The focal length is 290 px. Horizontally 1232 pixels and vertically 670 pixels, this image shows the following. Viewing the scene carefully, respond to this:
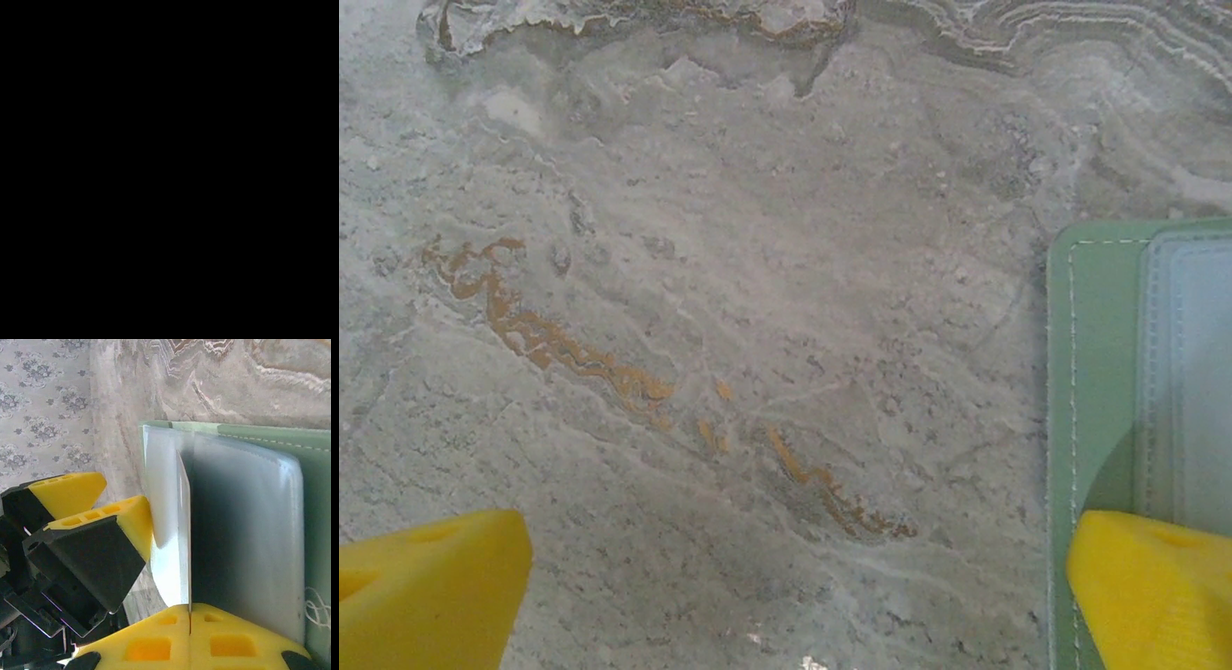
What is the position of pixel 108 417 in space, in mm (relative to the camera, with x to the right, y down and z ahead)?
(-70, -108, 372)

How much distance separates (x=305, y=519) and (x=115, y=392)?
0.286m

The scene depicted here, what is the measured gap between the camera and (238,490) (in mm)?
84

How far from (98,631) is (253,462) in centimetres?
39.9

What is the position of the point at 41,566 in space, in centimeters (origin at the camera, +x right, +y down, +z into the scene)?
(-6.2, 3.1, 15.1)

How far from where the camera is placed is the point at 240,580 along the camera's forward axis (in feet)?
0.286

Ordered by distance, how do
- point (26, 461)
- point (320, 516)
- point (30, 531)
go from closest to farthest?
point (320, 516) < point (30, 531) < point (26, 461)

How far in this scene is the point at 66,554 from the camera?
15.0cm

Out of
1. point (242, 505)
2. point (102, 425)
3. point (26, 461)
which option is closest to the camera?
point (242, 505)

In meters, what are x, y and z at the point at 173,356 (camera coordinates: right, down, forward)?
(0.004, -0.071, 0.141)

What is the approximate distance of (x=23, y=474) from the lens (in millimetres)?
639

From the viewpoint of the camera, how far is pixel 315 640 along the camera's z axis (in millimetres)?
64

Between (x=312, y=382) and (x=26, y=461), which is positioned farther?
(x=26, y=461)

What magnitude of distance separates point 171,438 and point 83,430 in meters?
0.565

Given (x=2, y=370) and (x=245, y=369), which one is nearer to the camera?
(x=245, y=369)

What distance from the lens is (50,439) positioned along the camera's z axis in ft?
2.081

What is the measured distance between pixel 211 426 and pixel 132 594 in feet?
0.848

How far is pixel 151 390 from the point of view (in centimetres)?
18.2

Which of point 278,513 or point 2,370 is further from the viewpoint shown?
point 2,370

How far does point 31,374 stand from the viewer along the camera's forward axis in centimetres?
58.6

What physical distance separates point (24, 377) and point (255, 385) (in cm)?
62.0

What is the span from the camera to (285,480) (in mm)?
65

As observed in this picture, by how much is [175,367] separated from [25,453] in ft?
1.873
